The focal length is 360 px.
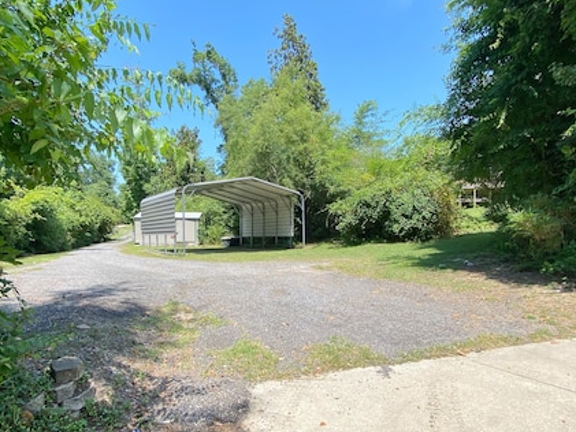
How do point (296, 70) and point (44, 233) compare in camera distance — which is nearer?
point (44, 233)

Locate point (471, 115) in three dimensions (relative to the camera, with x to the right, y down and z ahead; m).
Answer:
(3.69, -2.00, 7.95)

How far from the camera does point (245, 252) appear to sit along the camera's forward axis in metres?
14.3

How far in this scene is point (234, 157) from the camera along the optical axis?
798 inches

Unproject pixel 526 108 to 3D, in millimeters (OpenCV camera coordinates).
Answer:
(4161, -1852, 6994)

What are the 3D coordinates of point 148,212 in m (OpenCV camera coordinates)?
(-6.82, -0.12, 16.68)

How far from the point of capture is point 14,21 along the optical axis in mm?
1202

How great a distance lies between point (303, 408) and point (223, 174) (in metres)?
22.9

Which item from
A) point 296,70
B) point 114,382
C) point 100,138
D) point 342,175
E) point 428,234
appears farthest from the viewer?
point 296,70

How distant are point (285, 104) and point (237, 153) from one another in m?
3.81

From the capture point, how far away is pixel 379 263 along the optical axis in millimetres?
9115

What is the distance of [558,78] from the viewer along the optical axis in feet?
18.7

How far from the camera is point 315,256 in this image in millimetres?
11594

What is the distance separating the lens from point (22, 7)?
4.26 ft

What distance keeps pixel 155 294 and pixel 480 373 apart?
458 cm

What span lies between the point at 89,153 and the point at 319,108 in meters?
28.4

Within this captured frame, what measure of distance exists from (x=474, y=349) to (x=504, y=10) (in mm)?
6177

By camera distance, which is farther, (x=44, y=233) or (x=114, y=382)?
(x=44, y=233)

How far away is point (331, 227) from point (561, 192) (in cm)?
1060

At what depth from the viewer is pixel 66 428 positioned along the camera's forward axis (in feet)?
6.09

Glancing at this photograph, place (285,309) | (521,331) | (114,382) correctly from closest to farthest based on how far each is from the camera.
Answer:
(114,382) < (521,331) < (285,309)

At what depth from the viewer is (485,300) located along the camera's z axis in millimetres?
5178

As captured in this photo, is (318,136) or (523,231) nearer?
(523,231)
